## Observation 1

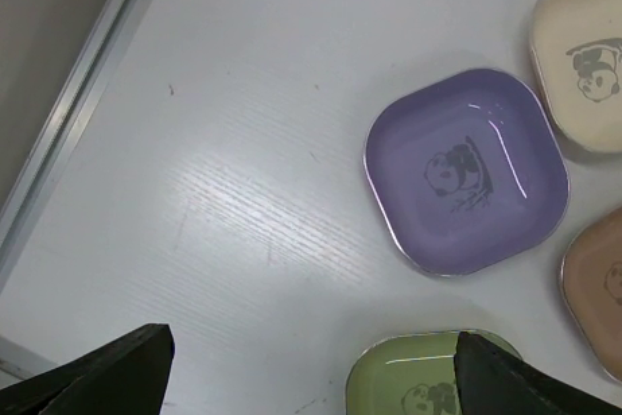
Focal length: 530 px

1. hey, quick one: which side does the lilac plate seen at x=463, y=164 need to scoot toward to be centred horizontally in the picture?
Left.
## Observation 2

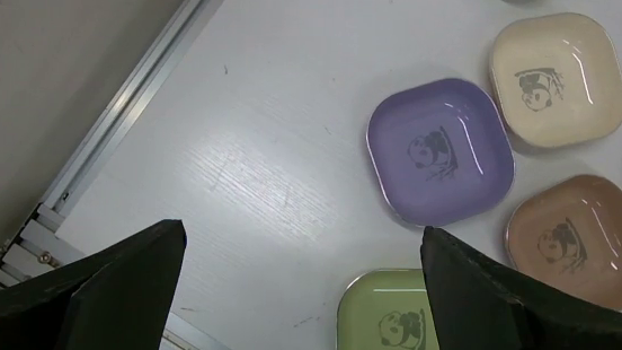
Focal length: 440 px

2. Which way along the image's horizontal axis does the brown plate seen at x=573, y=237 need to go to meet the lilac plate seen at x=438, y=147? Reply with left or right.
Left.
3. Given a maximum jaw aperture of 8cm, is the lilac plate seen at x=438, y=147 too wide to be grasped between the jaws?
Yes.
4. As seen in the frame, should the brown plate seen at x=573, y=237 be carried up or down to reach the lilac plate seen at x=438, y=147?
Up.
